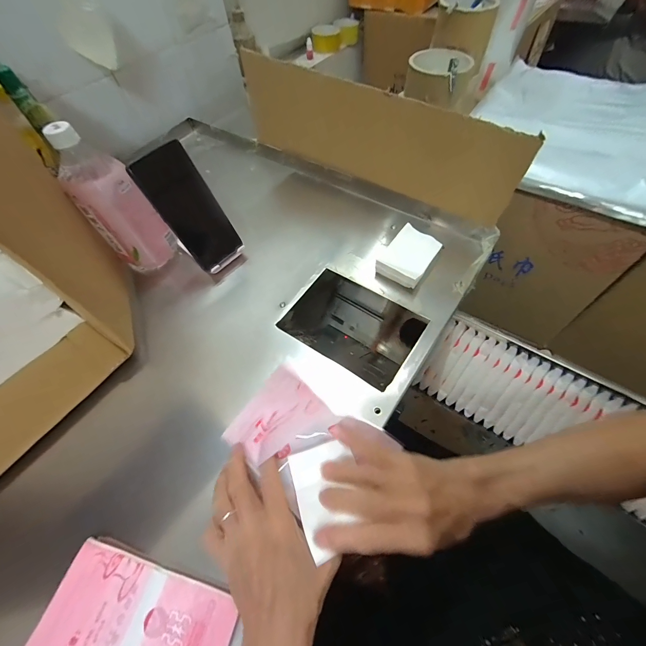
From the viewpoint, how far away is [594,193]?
43.0 cm

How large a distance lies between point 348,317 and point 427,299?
18.8 centimetres

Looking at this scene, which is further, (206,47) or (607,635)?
(206,47)

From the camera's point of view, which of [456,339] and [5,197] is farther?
[456,339]

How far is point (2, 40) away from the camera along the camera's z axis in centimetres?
44.1

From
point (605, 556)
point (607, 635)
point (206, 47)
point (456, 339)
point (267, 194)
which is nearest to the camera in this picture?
point (607, 635)

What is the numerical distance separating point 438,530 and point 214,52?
93.9cm

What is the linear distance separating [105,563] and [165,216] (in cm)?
38.5

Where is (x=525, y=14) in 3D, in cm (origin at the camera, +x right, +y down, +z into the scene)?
(35.3, -53.8, 52.5)

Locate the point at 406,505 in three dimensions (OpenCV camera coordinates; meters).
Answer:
(0.068, 0.147, 0.244)

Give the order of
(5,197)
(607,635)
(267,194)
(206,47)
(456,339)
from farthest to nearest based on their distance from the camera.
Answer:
(206,47) > (267,194) > (456,339) > (5,197) > (607,635)

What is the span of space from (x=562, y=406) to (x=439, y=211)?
0.322 m

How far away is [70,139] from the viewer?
360 mm

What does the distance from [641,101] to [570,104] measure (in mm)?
96

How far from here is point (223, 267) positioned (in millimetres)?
473

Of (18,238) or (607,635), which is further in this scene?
(18,238)

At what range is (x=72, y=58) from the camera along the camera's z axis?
1.668ft

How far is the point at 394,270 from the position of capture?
16.89 inches

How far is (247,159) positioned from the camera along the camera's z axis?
64.1 cm

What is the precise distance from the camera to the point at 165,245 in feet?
1.578

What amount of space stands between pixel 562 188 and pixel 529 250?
0.126m

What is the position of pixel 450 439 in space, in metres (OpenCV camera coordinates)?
(0.403, 0.369, 0.955)

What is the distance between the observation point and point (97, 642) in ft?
0.824
